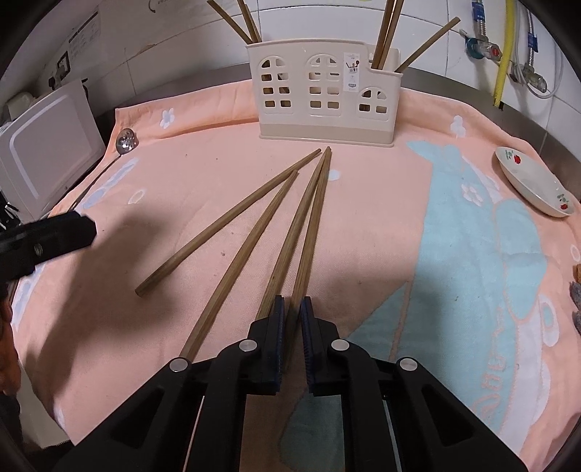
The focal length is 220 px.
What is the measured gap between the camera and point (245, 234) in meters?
0.170

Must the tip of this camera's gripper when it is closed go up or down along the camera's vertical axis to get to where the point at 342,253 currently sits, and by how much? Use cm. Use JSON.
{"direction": "up", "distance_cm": 3.2}

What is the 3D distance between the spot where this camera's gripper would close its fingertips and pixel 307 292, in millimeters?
14

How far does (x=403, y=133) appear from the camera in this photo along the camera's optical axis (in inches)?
11.56

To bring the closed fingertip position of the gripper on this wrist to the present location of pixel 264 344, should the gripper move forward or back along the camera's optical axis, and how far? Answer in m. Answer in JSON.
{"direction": "back", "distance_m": 0.046}

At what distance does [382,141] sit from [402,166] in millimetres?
56

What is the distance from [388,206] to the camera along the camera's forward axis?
0.182 metres

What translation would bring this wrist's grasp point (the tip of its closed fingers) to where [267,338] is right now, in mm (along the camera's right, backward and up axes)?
(-10, 43, -1)

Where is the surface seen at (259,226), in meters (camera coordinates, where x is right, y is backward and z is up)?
(-0.024, -0.171, 0.016)

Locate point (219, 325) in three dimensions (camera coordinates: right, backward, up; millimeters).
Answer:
(-42, -123, -47)

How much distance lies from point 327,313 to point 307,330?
1.34 inches

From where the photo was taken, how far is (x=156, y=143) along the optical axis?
1.169ft

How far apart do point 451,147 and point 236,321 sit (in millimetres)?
394

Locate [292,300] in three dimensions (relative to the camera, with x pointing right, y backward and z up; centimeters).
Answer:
(0.2, -13.1, -3.2)

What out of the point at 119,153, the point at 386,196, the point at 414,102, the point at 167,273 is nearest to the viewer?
the point at 167,273

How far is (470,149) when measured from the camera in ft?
0.868

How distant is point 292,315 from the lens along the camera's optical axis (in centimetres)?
12.4

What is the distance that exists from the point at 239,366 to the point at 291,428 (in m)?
0.054

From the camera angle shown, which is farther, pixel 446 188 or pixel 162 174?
pixel 162 174

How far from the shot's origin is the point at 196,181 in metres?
0.230

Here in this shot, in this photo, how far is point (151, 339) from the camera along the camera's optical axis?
0.381ft

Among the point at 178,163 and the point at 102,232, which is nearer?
the point at 102,232

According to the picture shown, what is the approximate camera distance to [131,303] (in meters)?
0.134

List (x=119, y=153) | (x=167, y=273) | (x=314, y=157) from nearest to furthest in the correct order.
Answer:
(x=167, y=273) → (x=314, y=157) → (x=119, y=153)

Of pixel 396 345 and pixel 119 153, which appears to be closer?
pixel 396 345

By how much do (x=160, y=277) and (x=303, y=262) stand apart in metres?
0.107

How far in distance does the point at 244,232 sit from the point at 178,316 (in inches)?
3.16
